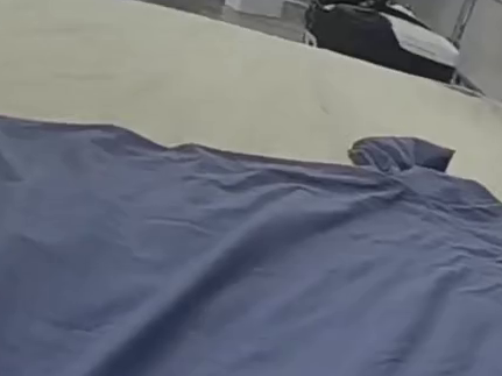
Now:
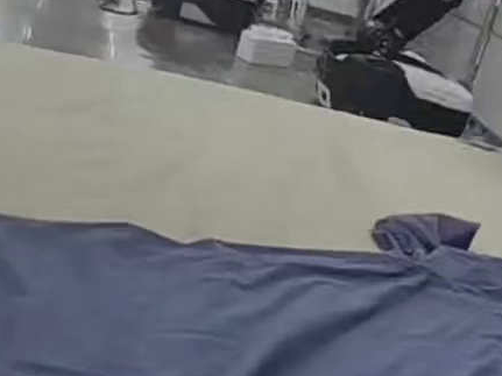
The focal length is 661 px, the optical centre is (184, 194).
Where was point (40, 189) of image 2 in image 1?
[31, 95]
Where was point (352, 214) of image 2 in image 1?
[331, 134]
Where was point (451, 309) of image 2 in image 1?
[424, 221]
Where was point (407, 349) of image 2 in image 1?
[379, 251]
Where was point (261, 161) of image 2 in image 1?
[245, 85]
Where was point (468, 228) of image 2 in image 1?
[444, 153]
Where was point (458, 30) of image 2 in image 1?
out of view
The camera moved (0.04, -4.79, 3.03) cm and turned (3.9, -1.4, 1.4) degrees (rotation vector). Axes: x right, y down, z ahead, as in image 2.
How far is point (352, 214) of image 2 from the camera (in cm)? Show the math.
Match in image 1: (331, 134)
Lens distortion: small
Without the rotation = (331, 134) rotated by (-3.9, 1.4, -1.4) degrees = (346, 175)
Disparity in y = 175 − 214 = -39 px
Pixels from centre = 175 − 194 = -19 px
Depth = (focal length × move down − pixels from centre × move ahead) / disparity = (661 × (-4.79) − (-19) × 3.03) / (-39) = (-3166.19 − (-57.57)) / (-39) = -3108.62 / (-39) = 79.7 cm
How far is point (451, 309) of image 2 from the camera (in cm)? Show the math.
Match in image 1: (424, 221)
Lens distortion: too large to triangulate
Depth ≈ 62.0 cm
